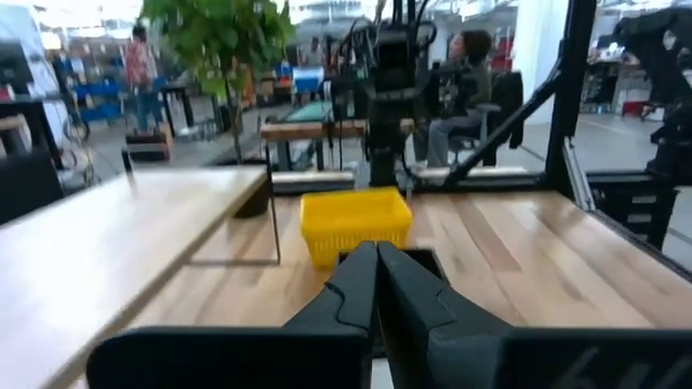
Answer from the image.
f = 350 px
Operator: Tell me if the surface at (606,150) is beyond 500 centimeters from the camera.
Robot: nope
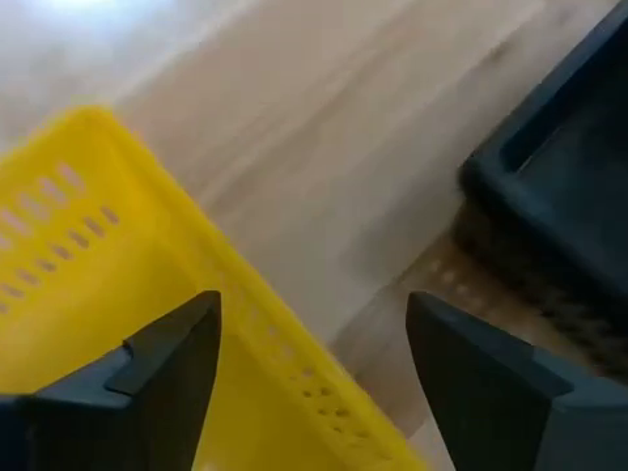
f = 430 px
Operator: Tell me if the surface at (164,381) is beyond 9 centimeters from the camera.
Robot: nope
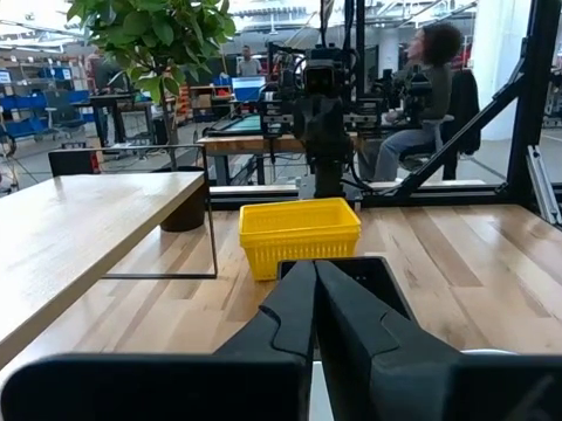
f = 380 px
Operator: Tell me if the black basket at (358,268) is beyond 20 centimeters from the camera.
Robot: yep
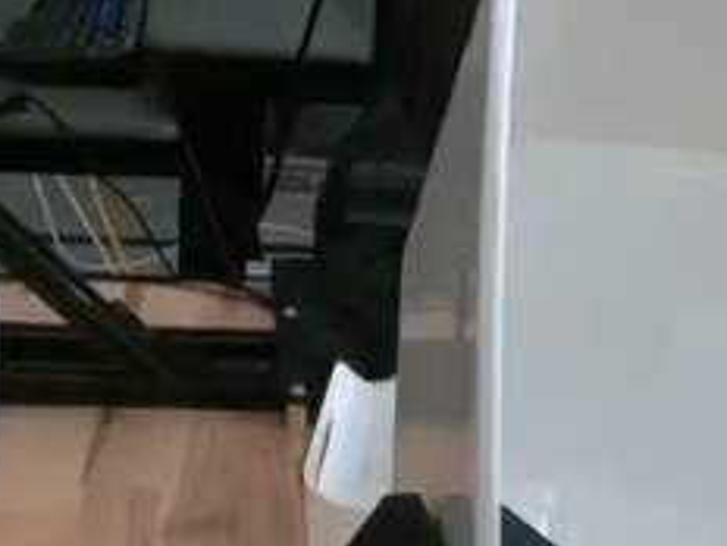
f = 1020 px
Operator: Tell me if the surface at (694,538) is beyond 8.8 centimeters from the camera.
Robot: yep
